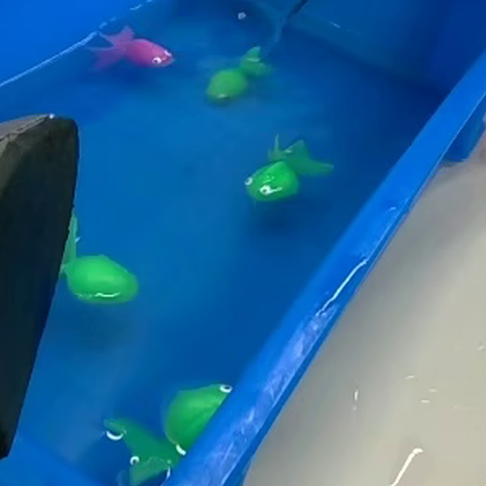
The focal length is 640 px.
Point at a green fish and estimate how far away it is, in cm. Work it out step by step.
Location: (96, 277)
Edge pixels: (69, 287), (102, 256)
Apparent span = sqrt((102 - 69)**2 + (287 - 256)**2) = 45 px
True span ~ 1.4 cm
Depth = focal length * true span / apparent span = 640 * 1.4 / 45 = 19.9 cm
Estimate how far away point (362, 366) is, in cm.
21.4
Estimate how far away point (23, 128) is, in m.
0.079
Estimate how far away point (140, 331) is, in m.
0.199
